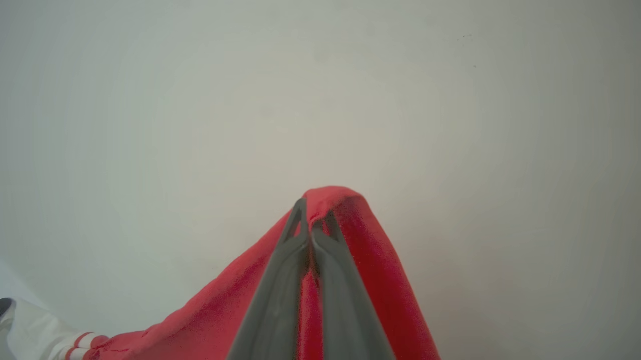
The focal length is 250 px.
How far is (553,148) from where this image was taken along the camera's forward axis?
24.4 centimetres

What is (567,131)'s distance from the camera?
236mm

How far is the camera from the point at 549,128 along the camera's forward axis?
242 millimetres

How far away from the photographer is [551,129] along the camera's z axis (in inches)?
9.53

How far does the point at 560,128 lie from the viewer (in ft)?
0.78

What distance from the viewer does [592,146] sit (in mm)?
225

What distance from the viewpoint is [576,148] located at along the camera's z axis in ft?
0.77

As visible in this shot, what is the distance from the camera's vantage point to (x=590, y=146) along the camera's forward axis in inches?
8.93
